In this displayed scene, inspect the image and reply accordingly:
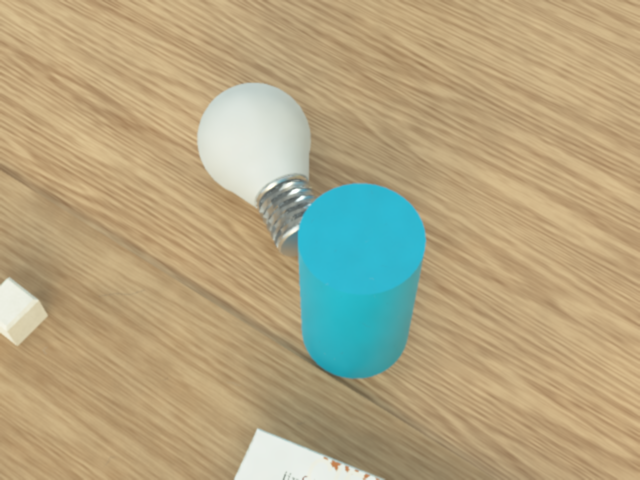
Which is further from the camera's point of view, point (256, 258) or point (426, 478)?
point (256, 258)

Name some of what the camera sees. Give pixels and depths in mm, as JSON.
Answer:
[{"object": "cylinder", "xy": [358, 278], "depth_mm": 335}, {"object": "cube", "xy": [18, 311], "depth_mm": 394}]

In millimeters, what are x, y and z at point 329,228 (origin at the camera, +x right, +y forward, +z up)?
(3, 345, 4)

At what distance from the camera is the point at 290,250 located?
0.406 meters

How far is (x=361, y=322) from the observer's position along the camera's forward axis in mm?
352

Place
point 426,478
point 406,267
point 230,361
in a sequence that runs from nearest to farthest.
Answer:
point 406,267 → point 426,478 → point 230,361

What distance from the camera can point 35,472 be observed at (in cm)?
37.9

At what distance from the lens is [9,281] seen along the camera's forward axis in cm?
40.0

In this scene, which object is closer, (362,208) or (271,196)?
(362,208)

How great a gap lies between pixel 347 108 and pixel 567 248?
126 millimetres

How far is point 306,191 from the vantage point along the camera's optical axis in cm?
40.7

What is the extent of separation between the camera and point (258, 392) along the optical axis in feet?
1.296

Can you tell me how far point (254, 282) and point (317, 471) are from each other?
0.327ft

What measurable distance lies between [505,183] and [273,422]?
158mm

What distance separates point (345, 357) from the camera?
0.382 metres

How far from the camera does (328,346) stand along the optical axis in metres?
0.379

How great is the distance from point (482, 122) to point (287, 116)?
10.8cm

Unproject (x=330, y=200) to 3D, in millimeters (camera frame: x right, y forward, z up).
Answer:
(4, 350, 14)
